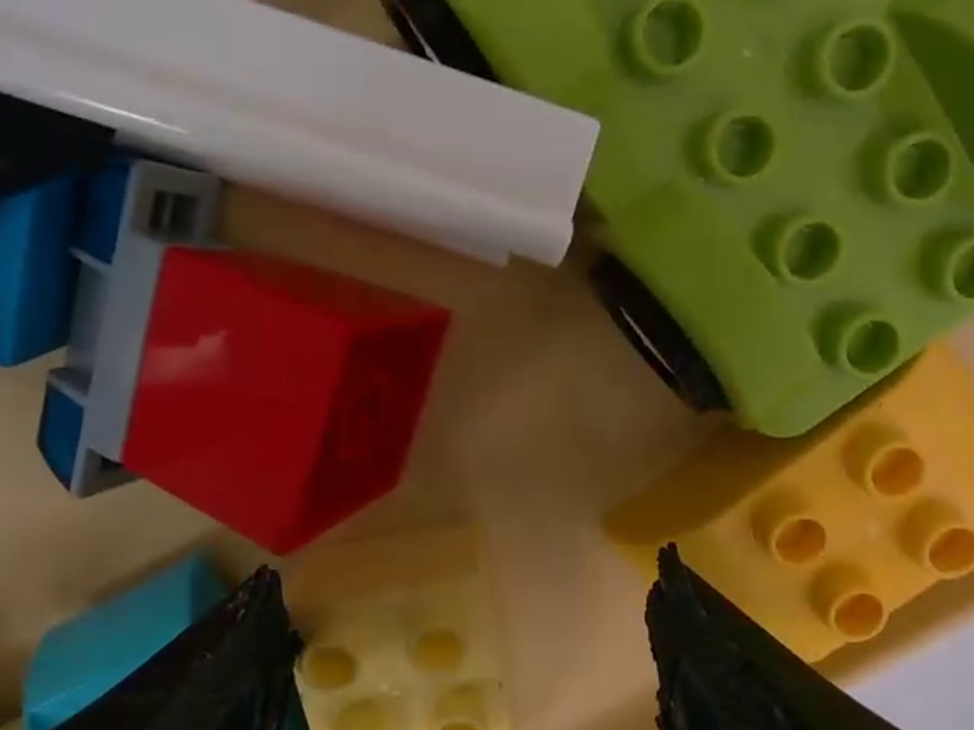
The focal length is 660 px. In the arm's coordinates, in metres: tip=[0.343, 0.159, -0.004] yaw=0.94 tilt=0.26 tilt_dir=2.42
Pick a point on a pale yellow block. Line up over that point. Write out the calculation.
Pale yellow block: pixel (393, 672)
Where the gripper would land: (459, 593)
Gap right in the image ≈ -0.010 m
Gap up in the image ≈ -0.012 m
Image right, in the arm's axes = (cos(yaw), sin(yaw)) = (cos(0.94), sin(0.94)) = (0.590, 0.808)
Image up, in the arm's axes = (-sin(yaw), cos(yaw)) = (-0.808, 0.590)
Move = gap right × image right + gap up × image up = -0.010 × (0.590, 0.808) + (-0.012) × (-0.808, 0.590) = (0.004, -0.015) m
Target = tip + move = (0.343, 0.159) + (0.004, -0.015) = (0.347, 0.144) m
Distance to move = √(0.004² + (-0.015)²) = 0.016 m
Lined up before the move (within 0.02 m)? 0.016 < 0.02, so yes
